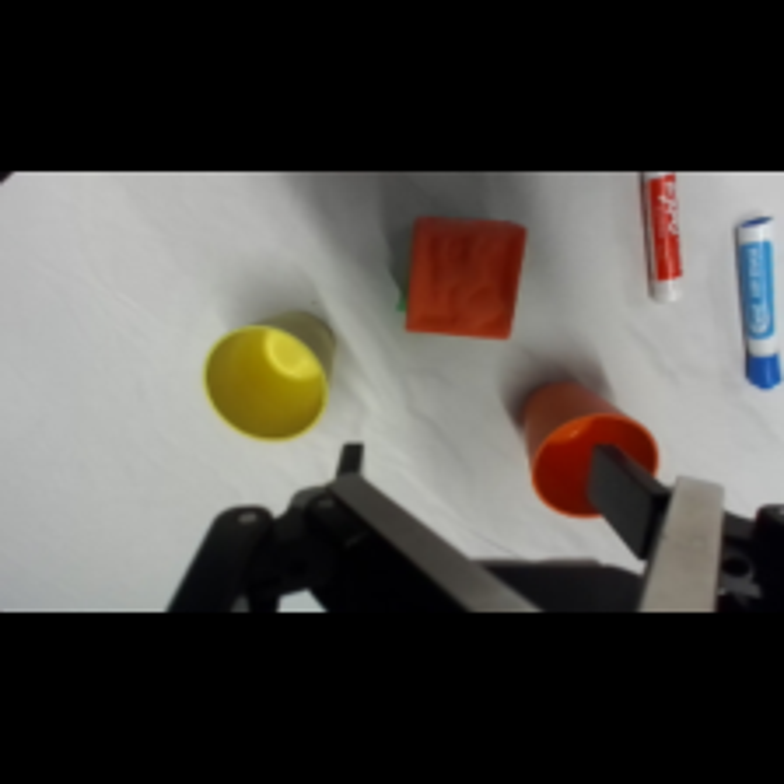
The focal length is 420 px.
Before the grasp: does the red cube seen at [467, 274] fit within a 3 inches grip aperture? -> yes
